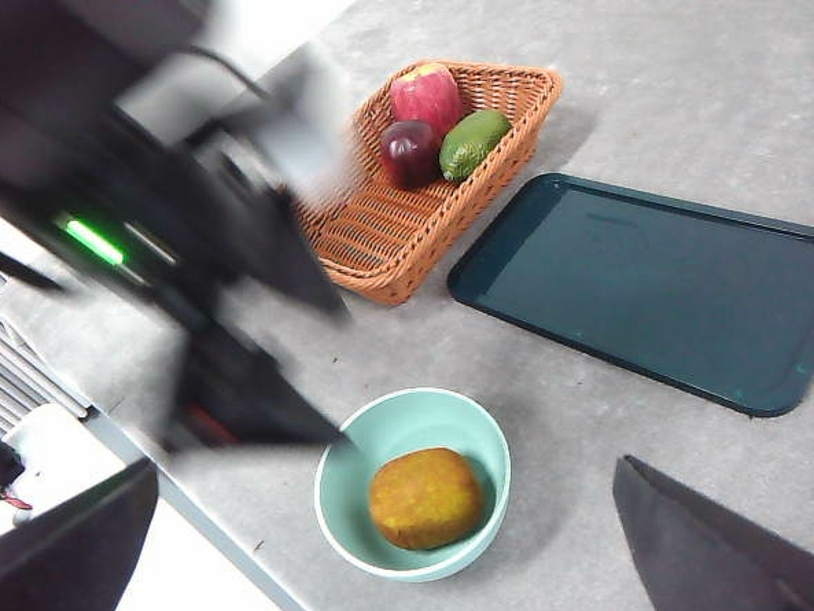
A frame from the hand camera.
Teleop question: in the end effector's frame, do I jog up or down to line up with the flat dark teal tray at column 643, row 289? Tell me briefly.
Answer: Move the gripper down.
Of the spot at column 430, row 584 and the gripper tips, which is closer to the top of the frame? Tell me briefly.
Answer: The gripper tips are closer to the top edge than the spot at column 430, row 584.
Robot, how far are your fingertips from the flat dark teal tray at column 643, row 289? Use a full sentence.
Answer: The separation between the fingertips and the flat dark teal tray measures 0.390 metres.
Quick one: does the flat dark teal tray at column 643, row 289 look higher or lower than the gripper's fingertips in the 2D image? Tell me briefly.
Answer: The flat dark teal tray at column 643, row 289 is higher in the 2D image.
